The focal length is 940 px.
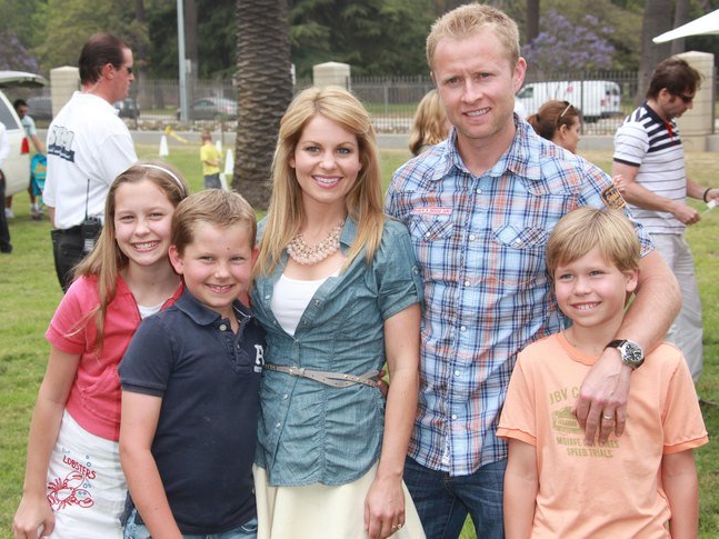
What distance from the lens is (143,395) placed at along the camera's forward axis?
263cm

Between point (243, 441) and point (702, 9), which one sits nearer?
point (243, 441)

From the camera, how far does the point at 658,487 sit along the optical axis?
2.59 m

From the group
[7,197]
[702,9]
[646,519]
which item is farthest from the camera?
[702,9]

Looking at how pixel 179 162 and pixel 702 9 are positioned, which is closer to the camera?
pixel 179 162

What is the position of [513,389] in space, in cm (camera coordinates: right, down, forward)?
(44, 34, 267)

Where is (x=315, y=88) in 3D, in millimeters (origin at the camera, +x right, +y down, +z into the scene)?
(-136, -556, 2889)

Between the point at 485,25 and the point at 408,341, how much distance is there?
0.94 meters

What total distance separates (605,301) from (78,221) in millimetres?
3647

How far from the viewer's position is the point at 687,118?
20332 millimetres

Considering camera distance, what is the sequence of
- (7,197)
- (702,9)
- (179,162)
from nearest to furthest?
(7,197) < (179,162) < (702,9)

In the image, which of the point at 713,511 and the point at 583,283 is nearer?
the point at 583,283

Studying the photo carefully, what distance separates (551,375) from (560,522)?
0.40 metres

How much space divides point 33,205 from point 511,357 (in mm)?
13912

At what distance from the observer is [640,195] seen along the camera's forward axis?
5923mm

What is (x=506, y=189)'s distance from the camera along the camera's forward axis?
2.75 m

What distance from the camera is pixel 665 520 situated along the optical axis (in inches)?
101

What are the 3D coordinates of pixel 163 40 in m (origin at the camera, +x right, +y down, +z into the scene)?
(-11.08, -12.97, 53.31)

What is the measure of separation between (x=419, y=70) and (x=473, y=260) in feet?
161

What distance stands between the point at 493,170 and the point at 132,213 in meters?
1.12

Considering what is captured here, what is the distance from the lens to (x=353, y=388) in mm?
2768

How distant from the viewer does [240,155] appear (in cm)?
1450

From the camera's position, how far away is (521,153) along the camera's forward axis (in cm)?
276
